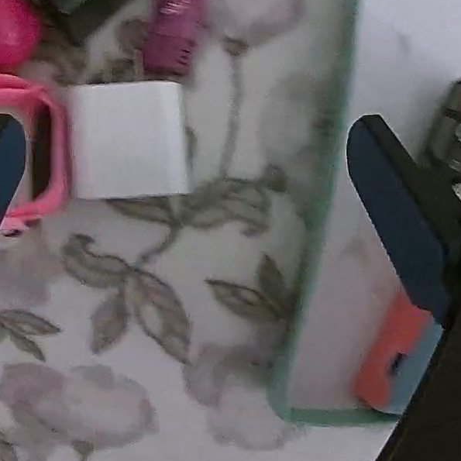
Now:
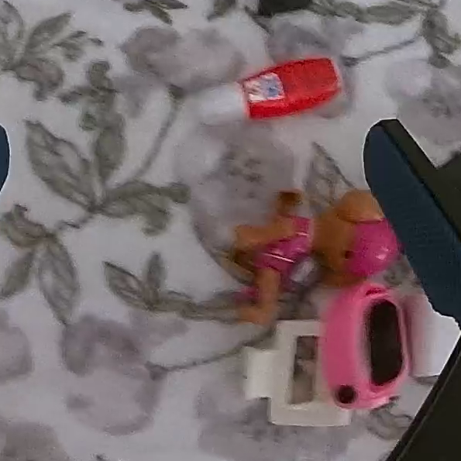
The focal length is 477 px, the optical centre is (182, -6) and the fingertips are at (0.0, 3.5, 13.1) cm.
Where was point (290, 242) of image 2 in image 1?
out of view
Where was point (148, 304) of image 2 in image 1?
out of view
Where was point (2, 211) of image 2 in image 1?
out of view
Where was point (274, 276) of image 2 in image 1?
out of view
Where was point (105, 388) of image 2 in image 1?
out of view
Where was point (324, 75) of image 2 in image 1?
out of view
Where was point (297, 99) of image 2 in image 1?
out of view
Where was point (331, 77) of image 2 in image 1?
out of view
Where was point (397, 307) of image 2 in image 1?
[48, 107]
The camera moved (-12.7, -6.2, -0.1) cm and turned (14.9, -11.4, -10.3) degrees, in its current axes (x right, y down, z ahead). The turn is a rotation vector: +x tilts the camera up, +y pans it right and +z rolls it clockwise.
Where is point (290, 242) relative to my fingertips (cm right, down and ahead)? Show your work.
Same point in image 1: out of view, so can't triangulate
Depth by eye ≈ 18.7 cm
Right of the camera ≈ 4.7 cm
Down from the camera ≈ 11.0 cm
Offset = (right, down, depth) − fingertips = (4.7, 11.0, 18.7) − (0.0, 3.5, 13.1) = (4.7, 7.5, 5.6) cm
Between the fingers? no
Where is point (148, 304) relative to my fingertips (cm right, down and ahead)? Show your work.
Same point in image 1: out of view, so can't triangulate
Depth by eye ≈ 19.1 cm
Right of the camera ≈ -1.6 cm
Down from the camera ≈ 14.7 cm
Offset = (right, down, depth) − fingertips = (-1.6, 14.7, 19.1) − (0.0, 3.5, 13.1) = (-1.6, 11.2, 6.0) cm
Between the fingers? no
